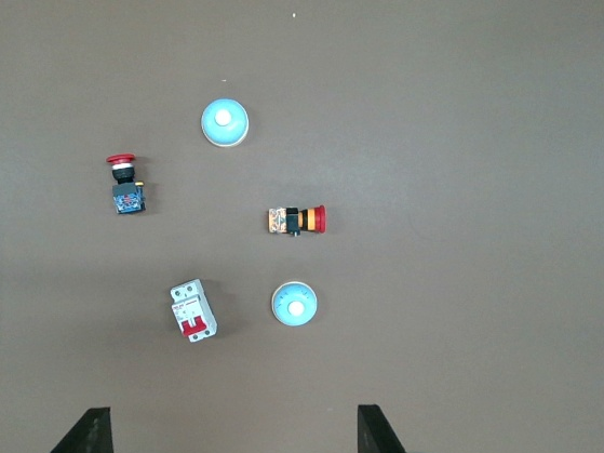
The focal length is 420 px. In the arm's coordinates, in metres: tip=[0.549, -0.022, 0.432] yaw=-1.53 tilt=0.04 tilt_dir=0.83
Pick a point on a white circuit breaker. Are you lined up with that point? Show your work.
White circuit breaker: at (190, 307)
Where the gripper would land: (260, 275)
Gap right in the picture ≈ -0.088 m
Gap up in the picture ≈ -0.032 m
Picture right, in the arm's axes = (cos(yaw), sin(yaw)) = (cos(-1.53), sin(-1.53)) = (0.041, -0.999)
Picture up, in the arm's axes = (-sin(yaw), cos(yaw)) = (0.999, 0.041)
Move = gap right · picture right + gap up · picture up = -0.088 · (0.041, -0.999) + (-0.032) · (0.999, 0.041) = (-0.036, 0.087) m
New position = tip + move = (0.549, -0.022) + (-0.036, 0.087) = (0.513, 0.065) m
Length of the move = √((-0.036)² + 0.087²) = 0.094 m
Lined up (within 0.02 m)? 0.094 ≥ 0.02, so no
